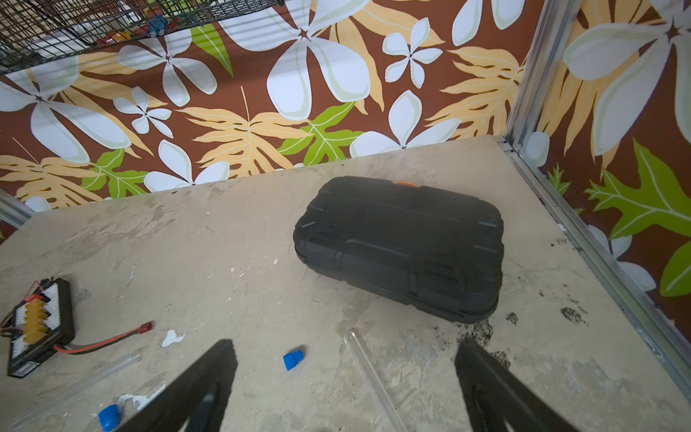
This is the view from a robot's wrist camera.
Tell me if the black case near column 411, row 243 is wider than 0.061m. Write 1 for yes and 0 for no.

1

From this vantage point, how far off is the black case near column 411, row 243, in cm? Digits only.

27.5

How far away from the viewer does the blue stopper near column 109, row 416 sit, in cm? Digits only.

27.2

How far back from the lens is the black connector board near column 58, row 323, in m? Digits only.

0.360

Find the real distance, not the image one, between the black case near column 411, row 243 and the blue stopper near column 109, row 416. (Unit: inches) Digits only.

15.2

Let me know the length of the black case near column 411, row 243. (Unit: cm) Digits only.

23.9

